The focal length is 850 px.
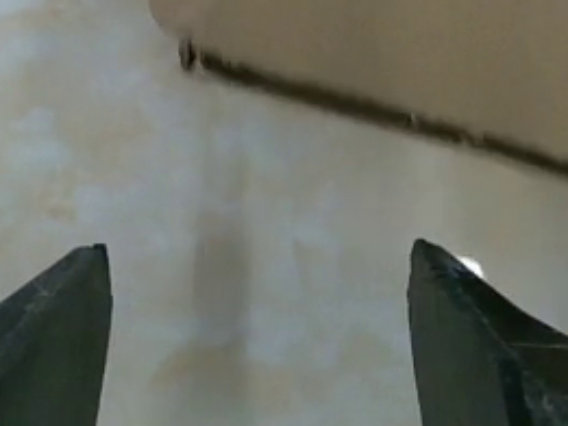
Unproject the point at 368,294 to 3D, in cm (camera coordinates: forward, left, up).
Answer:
(21.0, -2.0, -2.0)

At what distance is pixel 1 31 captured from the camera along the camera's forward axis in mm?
200

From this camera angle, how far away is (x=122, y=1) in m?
0.206

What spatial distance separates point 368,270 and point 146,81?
0.071 meters

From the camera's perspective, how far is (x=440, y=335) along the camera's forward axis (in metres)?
0.123

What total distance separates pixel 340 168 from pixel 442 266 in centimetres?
8.1

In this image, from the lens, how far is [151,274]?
0.202 metres

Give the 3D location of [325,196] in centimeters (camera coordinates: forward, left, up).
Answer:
(21.0, -1.0, 0.4)

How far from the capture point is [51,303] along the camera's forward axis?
11.3cm

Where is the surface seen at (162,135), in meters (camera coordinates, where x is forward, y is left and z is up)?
(0.205, 0.030, 0.019)

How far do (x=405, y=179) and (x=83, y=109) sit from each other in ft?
0.266

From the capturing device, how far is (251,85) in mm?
206

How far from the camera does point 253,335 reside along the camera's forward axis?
0.205m

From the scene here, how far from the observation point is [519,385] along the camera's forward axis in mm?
89

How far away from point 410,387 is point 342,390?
0.055ft

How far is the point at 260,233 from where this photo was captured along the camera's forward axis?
20.7 cm
